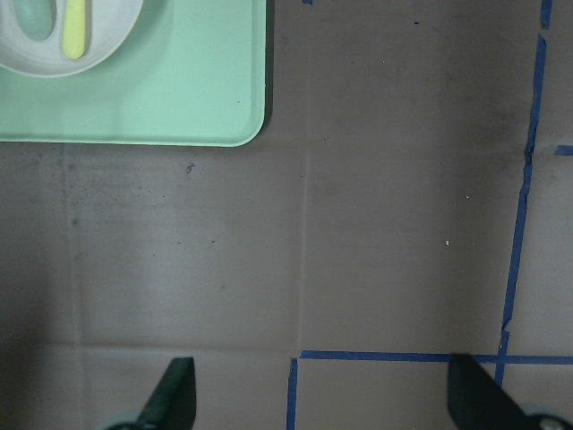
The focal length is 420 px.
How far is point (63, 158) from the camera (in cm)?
42.9
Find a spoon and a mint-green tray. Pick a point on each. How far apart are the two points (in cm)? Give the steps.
Spoon: at (34, 13), depth ≈ 40.2 cm
Mint-green tray: at (183, 81), depth ≈ 41.5 cm
Difference in the image plane ≈ 15.6 cm
Depth difference = 41.5 - 40.2 = 1.3 cm
Total distance = sqrt(difference in the image plane^2 + depth difference^2) = sqrt(15.6^2 + 1.3^2) = 15.7 cm
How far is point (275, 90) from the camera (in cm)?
41.8
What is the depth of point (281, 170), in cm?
43.3
